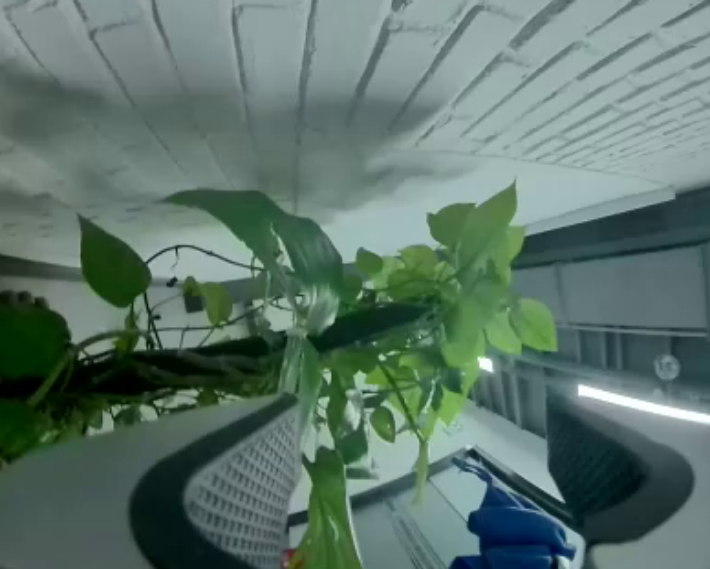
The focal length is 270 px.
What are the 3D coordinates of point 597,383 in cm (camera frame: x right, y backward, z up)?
(212.7, -182.5, -97.4)

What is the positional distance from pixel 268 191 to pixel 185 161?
20.5 cm

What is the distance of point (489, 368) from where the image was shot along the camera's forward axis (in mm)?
3489

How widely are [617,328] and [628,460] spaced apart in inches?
93.46

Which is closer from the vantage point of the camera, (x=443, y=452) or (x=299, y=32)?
(x=299, y=32)

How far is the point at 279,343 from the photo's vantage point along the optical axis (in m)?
0.57

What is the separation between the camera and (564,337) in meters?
2.27

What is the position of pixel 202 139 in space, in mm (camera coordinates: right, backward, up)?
(-225, -358, 196)

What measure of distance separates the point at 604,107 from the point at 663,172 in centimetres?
80.2

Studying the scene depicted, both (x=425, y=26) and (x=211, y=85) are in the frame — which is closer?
(x=425, y=26)

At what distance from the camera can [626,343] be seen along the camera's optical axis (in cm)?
157.1

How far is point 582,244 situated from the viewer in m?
1.90

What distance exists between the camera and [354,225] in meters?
1.05

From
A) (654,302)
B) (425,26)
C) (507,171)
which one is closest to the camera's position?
(425,26)

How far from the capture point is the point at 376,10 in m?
0.18

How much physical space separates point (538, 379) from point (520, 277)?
4.254ft

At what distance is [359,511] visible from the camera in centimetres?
266.8

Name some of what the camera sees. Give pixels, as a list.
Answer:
- drooping leaf (328, 533)
